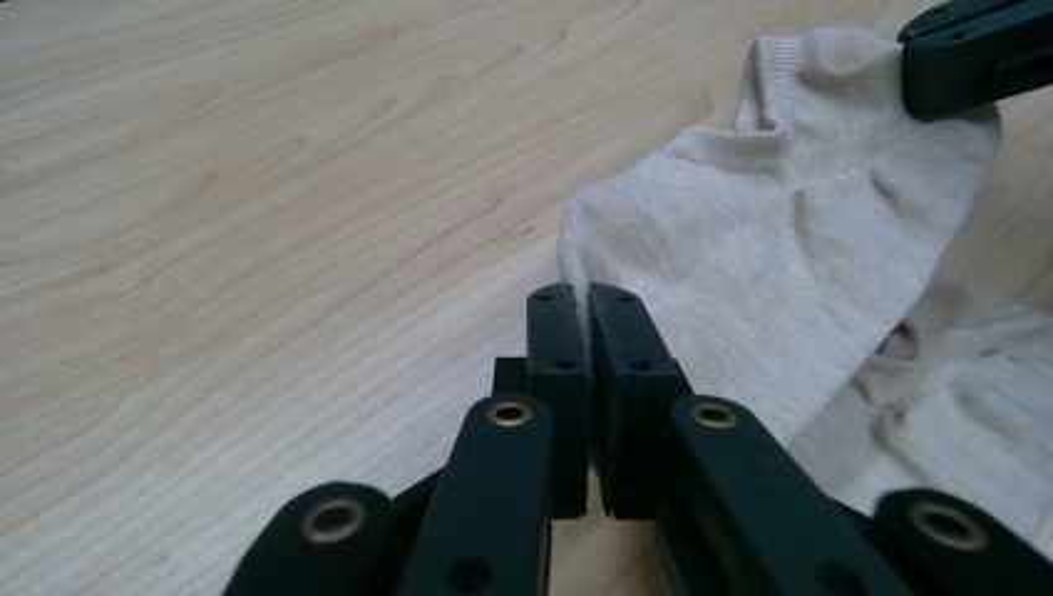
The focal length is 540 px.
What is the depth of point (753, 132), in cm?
16.8
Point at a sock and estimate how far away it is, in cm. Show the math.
Location: (773, 229)
Endpoints: (689, 129), (910, 302)
Size in the image = √((910 - 689)² + (302 - 129)²) = 281 px
True size ≈ 8.1 cm
Depth = focal length × true size / size in the image = 540 × 8.1 / 281 = 15.6 cm
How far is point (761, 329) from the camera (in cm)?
12.9
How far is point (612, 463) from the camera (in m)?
0.079
